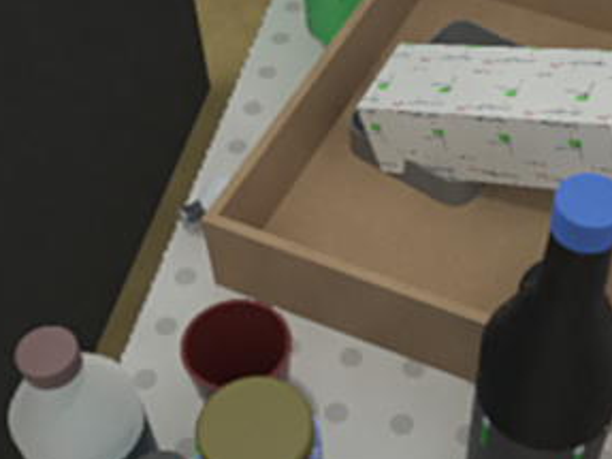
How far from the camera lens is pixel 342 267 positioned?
27.32 inches

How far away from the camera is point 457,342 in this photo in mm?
689

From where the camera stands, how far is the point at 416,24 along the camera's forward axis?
95.6cm

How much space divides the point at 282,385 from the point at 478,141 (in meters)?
0.267

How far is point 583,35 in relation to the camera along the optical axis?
3.069 feet

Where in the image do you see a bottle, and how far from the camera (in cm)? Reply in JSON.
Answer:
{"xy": [549, 383], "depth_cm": 48.2}

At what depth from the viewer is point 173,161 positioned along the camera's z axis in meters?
1.730

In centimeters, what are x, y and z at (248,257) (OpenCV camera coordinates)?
(-4.0, 2.0, 73.5)

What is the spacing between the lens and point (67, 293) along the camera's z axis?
140.4cm

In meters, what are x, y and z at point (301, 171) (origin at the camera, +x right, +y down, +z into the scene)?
(-0.003, -0.046, 0.847)

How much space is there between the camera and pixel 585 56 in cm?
74.4

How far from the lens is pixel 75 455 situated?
55.5 centimetres
